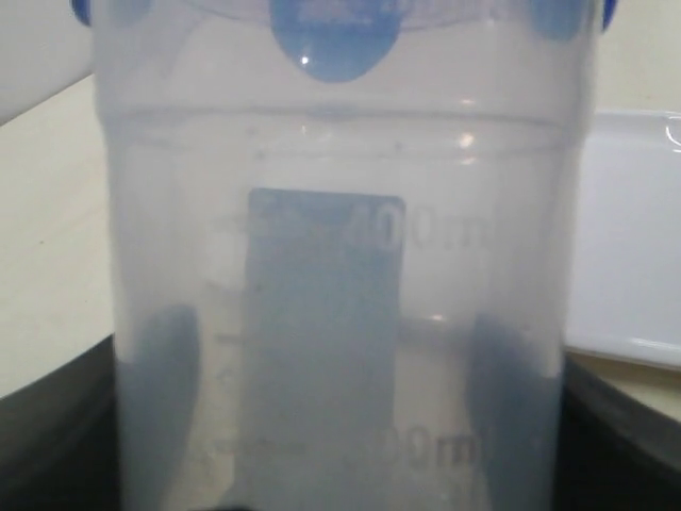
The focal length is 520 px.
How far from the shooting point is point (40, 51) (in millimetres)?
458

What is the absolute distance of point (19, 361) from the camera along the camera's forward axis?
0.214 metres

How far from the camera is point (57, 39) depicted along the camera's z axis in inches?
18.57

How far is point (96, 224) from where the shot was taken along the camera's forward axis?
0.946 feet
